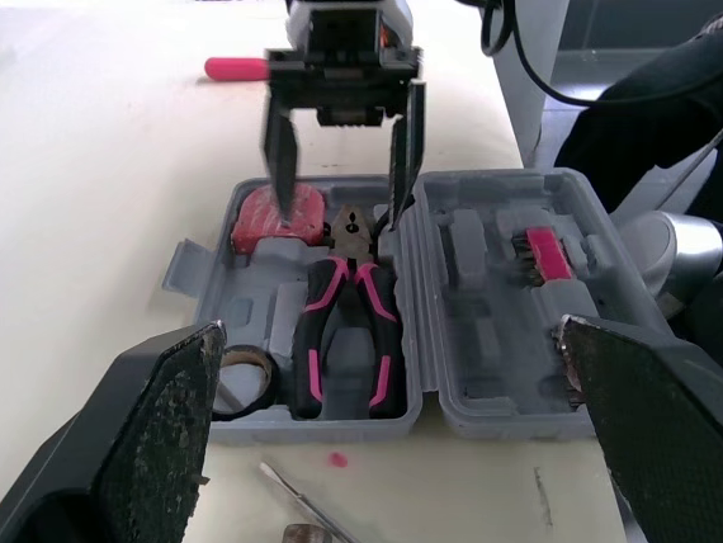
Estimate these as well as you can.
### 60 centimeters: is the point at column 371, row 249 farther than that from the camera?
No

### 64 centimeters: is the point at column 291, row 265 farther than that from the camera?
No

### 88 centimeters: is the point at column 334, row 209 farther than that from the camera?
No

